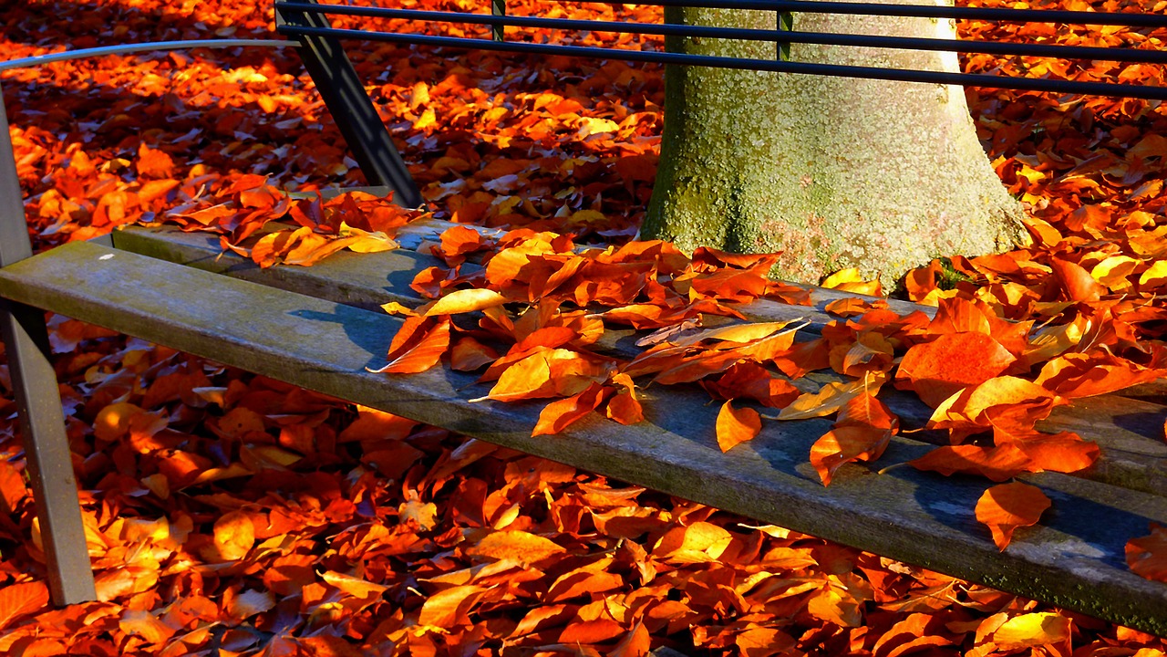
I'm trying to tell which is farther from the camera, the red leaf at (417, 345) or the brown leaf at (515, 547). the brown leaf
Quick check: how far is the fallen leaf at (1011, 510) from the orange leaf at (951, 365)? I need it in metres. 0.166 metres
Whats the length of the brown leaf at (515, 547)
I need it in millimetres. 95 millimetres
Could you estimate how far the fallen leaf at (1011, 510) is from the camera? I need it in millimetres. 915 millimetres
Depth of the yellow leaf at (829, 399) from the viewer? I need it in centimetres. 105.7 centimetres
